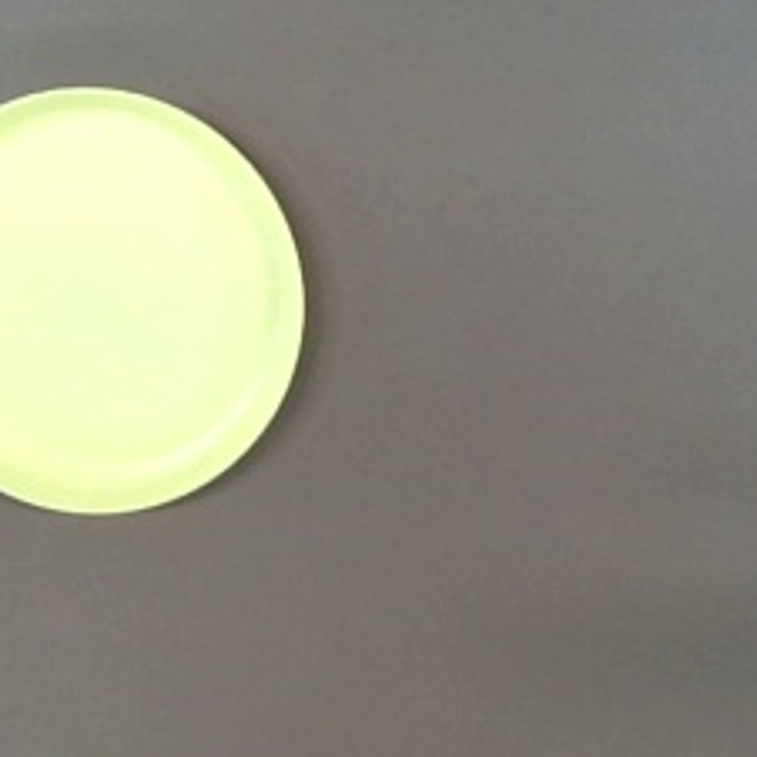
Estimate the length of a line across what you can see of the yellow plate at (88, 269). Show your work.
Actual span: about 18.5 cm
Edges: (92, 88), (92, 510)
Apparent span = 510 - 88 = 422 px
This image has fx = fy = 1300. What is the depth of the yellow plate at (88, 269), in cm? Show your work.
Depth = focal length * actual span / apparent span = 1300 * 18.5 / 422 = 57.0 cm
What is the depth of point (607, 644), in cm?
60.4
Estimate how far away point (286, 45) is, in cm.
55.9
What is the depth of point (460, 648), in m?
0.607
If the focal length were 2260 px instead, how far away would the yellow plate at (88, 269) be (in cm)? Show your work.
Depth = focal length * actual span / apparent span = 2260 * 18.5 / 422 = 99.1 cm
